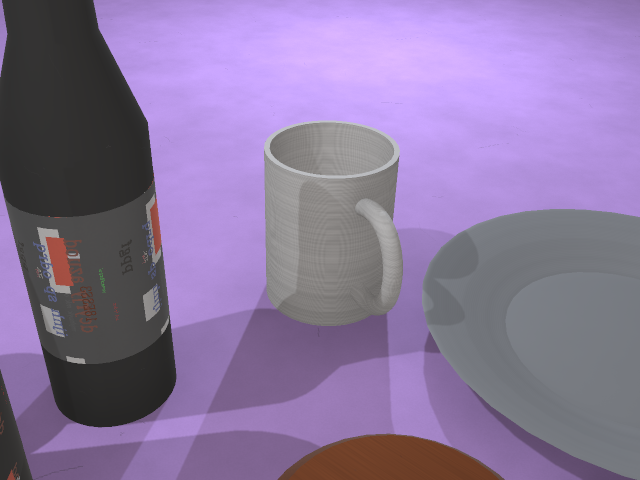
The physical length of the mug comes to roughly 4.6 in.
